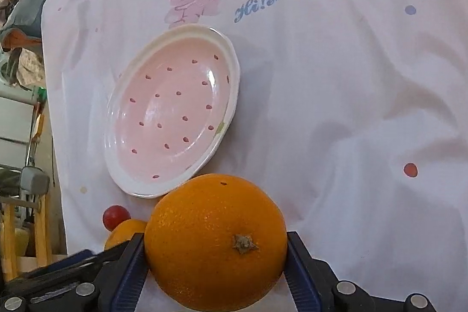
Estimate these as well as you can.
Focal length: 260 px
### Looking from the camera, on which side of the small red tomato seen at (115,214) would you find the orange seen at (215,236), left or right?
Right.

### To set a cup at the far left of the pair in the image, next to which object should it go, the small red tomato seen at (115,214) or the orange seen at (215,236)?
The small red tomato.

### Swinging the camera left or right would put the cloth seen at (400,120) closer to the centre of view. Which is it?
Right.

